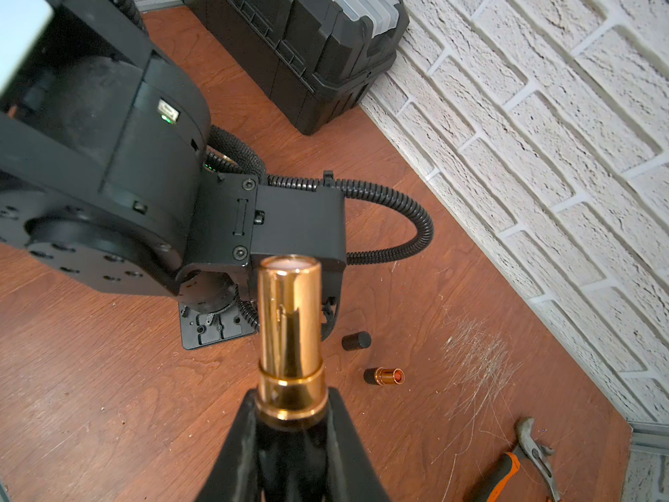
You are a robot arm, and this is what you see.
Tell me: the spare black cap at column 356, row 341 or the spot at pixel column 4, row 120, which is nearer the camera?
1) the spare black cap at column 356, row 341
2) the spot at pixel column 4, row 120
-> 2
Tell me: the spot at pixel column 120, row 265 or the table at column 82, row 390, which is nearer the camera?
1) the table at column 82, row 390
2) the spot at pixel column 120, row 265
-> 2
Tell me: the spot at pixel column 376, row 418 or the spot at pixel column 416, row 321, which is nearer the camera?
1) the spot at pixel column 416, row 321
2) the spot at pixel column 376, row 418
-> 2
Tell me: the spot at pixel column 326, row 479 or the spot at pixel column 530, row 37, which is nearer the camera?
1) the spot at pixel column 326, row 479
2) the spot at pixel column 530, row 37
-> 1
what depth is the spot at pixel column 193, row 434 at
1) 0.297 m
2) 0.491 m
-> 1
